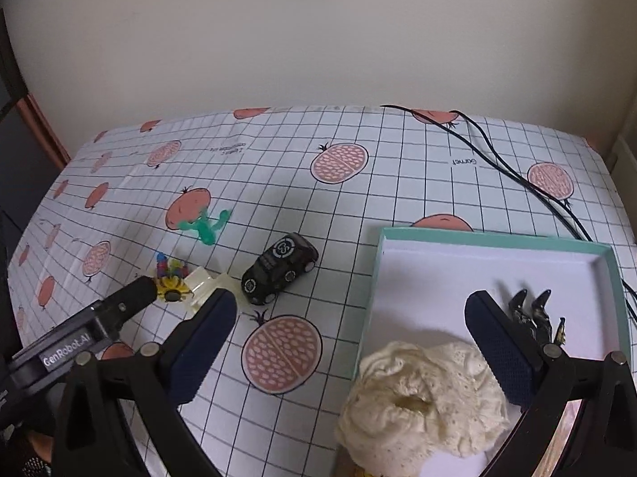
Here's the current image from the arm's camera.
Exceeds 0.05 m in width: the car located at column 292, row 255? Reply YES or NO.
NO

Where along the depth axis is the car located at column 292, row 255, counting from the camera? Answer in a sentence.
I'd say 0.218 m.

